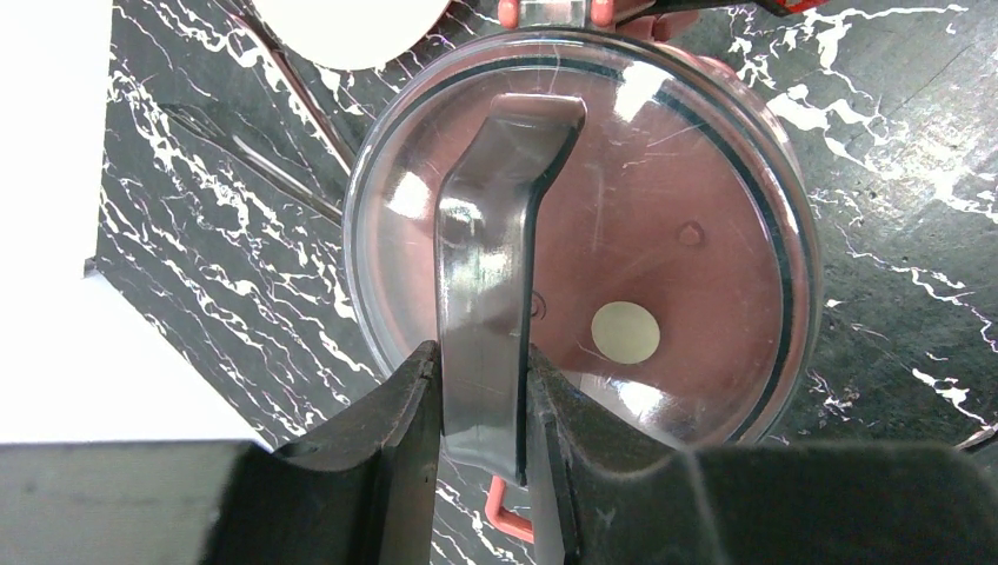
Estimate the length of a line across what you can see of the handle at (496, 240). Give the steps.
True span ~ 9.3 cm
Edge pixels: (460, 461), (521, 96)
Span in pixels = sqrt((521 - 460)**2 + (461 - 96)**2) = 370 px
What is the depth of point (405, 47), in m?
0.310
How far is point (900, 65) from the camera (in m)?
0.228
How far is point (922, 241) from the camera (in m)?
0.246
